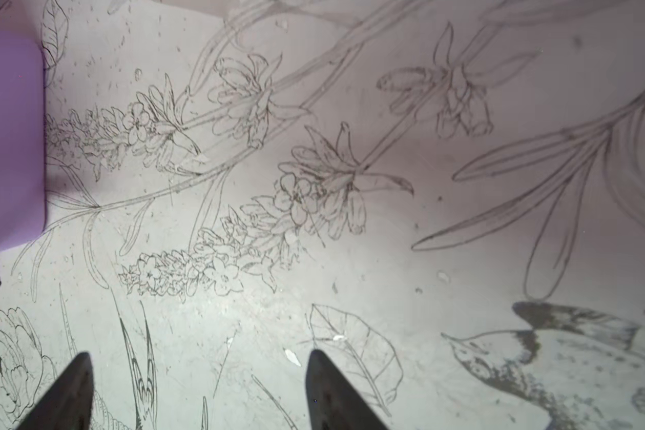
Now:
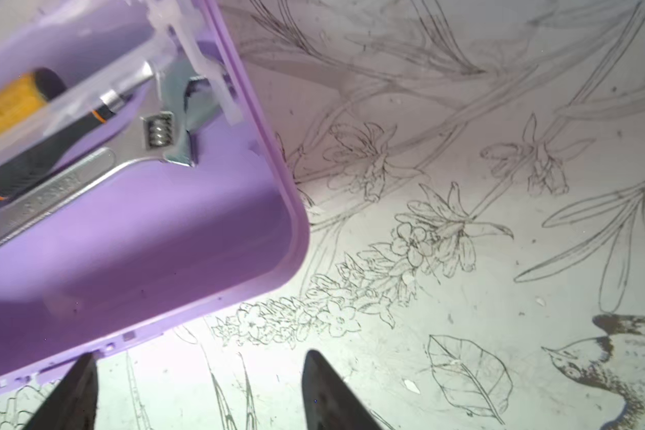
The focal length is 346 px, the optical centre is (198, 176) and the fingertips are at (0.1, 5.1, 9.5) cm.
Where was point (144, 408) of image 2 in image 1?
[74, 341]
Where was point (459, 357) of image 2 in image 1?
[343, 333]
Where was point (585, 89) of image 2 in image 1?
out of view
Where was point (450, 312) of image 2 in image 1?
[335, 280]
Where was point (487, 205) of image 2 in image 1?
[383, 151]
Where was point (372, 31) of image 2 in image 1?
out of view
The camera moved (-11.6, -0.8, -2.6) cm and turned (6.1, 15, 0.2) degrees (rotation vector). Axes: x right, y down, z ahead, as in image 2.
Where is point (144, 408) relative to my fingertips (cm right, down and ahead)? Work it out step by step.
Match in image 1: (74, 341)
Lens distortion: small
Without the rotation = (74, 341) rotated by (-6.1, -15, -0.2) degrees = (-54, 420)
Parallax in x = -54 − 144 = -198 px
Pixels from centre = -54 − 198 = -252 px
Depth = (focal length × move right − pixels from centre × move ahead) ÷ parallax = (346 × (-11.6) − (-252) × (-2.6)) ÷ (-198) = (-4013.6 − 655.2) ÷ (-198) = -4668.8 ÷ (-198) = 23.6 cm
Right of the camera ≈ -3.6 cm
Down from the camera ≈ 14.8 cm
From the fingertips = (right, down, depth) − fingertips = (-3.6, 14.8, 23.6) − (0.1, 5.1, 9.5) = (-3.7, 9.7, 14.1) cm
If I closed now, would that point be between the fingertips? no
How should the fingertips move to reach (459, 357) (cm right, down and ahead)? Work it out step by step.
Match in image 1: (343, 333)
Lens distortion: small
Without the rotation = (343, 333) rotated by (-6.1, -15, -0.2) degrees = (250, 366)
Parallax in x = 250 − 459 = -209 px
Pixels from centre = 250 − 198 = 52 px
Depth = (focal length × move right − pixels from centre × move ahead) ÷ parallax = (346 × (-11.6) − 52 × (-2.6)) ÷ (-209) = (-4013.6 − (-135.2)) ÷ (-209) = -3878.4 ÷ (-209) = 18.6 cm
Right of the camera ≈ 14.1 cm
Down from the camera ≈ 9.1 cm
From the fingertips = (right, down, depth) − fingertips = (14.1, 9.1, 18.6) − (0.1, 5.1, 9.5) = (14.0, 4.0, 9.1) cm
If I closed now, would that point be between the fingertips? no
